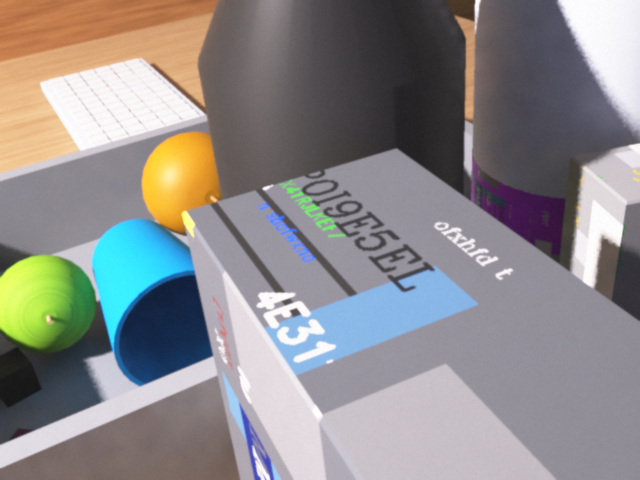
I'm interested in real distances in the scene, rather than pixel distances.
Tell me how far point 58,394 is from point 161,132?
0.231 metres

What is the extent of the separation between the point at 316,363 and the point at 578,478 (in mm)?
48

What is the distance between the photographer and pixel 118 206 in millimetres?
602

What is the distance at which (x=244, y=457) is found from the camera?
0.706 ft

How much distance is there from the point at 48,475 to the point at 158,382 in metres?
0.061

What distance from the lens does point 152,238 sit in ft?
1.497

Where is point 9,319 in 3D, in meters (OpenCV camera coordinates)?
(-0.185, 0.047, 0.444)

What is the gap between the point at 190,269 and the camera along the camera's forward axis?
413 millimetres

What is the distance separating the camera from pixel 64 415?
43.8 centimetres

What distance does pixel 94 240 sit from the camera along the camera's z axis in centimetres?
60.4

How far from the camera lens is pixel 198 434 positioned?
1.181 feet

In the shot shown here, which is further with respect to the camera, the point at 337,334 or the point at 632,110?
the point at 632,110

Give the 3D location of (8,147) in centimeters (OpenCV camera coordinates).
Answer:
(-32.8, -9.8, 78.7)

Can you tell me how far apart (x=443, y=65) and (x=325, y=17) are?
39 millimetres

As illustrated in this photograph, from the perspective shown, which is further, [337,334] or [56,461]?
[56,461]

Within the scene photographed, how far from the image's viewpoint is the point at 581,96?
0.277 meters

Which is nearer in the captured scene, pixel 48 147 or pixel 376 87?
pixel 376 87
